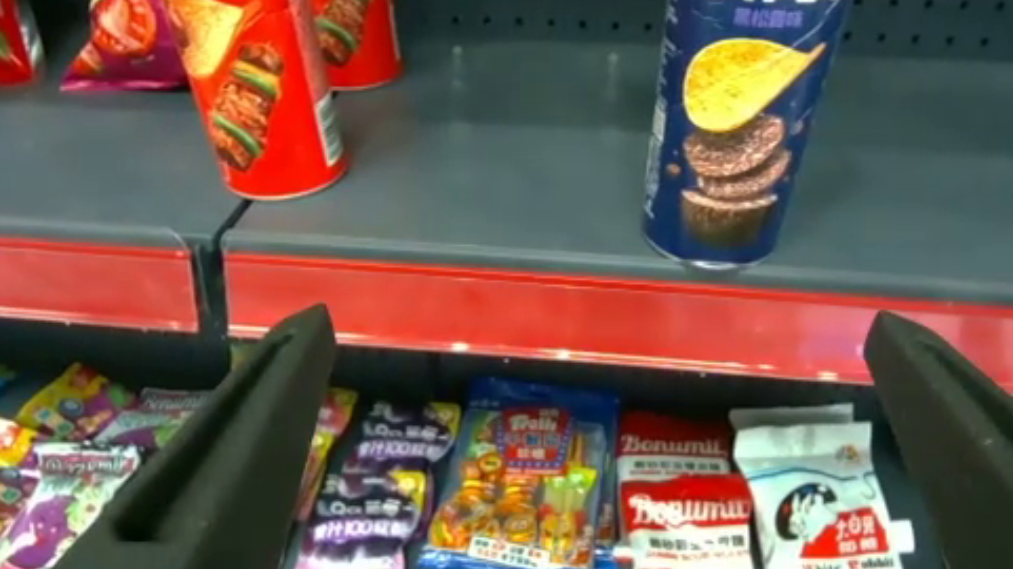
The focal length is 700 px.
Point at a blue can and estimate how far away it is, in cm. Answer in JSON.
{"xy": [752, 22], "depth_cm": 24.4}
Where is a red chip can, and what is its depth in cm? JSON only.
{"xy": [354, 43], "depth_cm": 44.3}
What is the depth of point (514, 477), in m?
0.677
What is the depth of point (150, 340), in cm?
80.6
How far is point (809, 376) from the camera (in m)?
0.314
